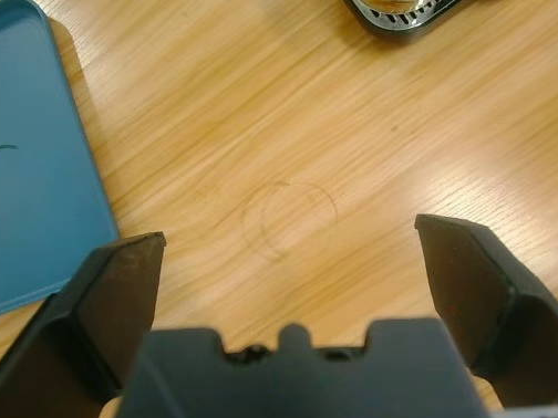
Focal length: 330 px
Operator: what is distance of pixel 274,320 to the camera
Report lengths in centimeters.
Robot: The depth is 23.8 cm.
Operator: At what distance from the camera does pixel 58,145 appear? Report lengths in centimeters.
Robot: Maybe 27.1 cm.
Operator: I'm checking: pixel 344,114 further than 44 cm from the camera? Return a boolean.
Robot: false
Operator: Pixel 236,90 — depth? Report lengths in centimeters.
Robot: Around 25.7 cm.
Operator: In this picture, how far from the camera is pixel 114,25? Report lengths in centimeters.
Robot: It's roughly 27.4 cm from the lens.
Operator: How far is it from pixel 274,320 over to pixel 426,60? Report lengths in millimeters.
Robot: That's roughly 215 mm.
